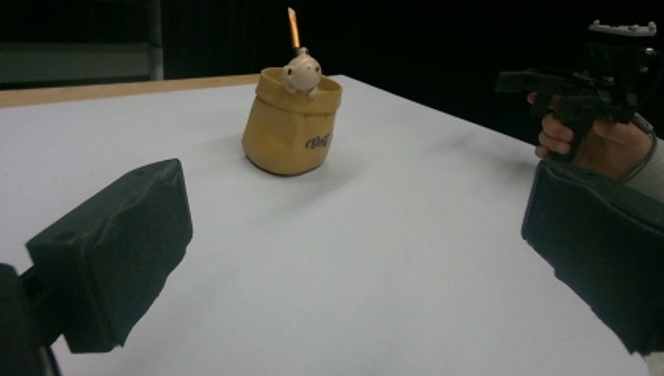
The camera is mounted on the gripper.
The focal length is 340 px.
pixel x=514, y=234 depth estimate:
0.30 meters
camera-to-pixel x=74, y=129 distance:
0.29 meters
pixel x=526, y=85 depth:
0.42 meters
